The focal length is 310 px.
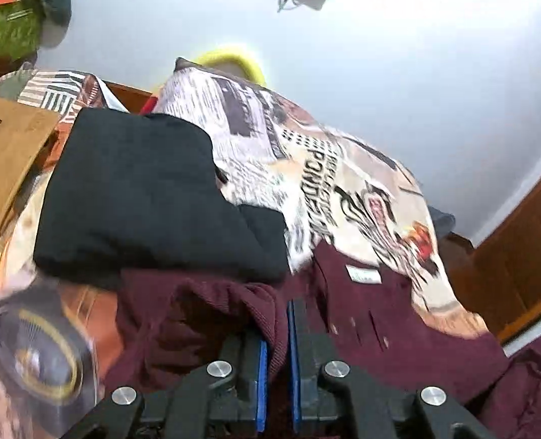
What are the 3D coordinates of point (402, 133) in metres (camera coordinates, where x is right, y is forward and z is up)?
(0.711, 1.532, 0.472)

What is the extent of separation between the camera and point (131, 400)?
6.0cm

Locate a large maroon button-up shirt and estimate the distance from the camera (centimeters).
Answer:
[400, 339], 35.6 centimeters

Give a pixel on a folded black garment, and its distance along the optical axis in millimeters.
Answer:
[138, 198], 285 millimeters

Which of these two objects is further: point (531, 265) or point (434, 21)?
point (531, 265)

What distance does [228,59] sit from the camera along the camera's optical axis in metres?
1.24

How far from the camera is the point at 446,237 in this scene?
205.1 cm

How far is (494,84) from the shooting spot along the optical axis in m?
1.27

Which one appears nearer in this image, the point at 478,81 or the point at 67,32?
the point at 67,32

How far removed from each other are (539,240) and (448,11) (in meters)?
1.52

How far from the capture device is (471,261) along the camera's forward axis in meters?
2.01

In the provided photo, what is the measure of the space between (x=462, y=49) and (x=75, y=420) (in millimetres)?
1813

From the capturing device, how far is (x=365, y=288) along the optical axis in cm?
39.9

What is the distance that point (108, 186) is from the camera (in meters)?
0.28

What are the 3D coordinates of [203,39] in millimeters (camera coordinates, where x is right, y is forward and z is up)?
(-297, 1185, 800)

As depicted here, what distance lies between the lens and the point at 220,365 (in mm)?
77

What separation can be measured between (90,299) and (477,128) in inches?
76.24

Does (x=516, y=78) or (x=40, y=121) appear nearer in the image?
(x=40, y=121)

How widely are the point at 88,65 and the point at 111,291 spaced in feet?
4.68
